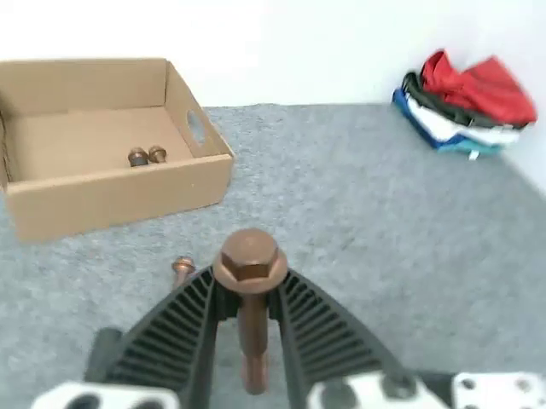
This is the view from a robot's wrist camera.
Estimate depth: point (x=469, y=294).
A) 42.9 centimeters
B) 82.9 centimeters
A)
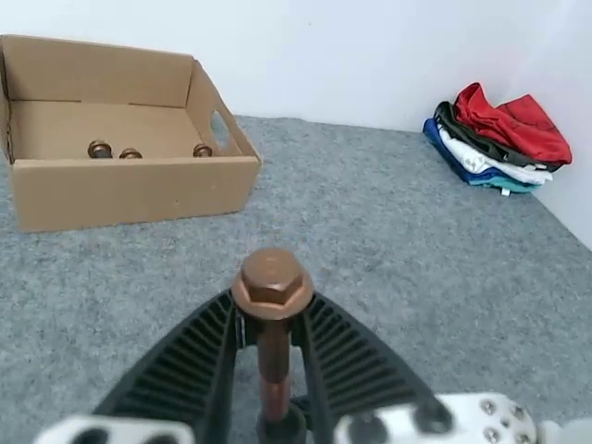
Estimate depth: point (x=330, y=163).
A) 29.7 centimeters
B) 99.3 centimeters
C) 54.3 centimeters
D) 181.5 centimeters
C)
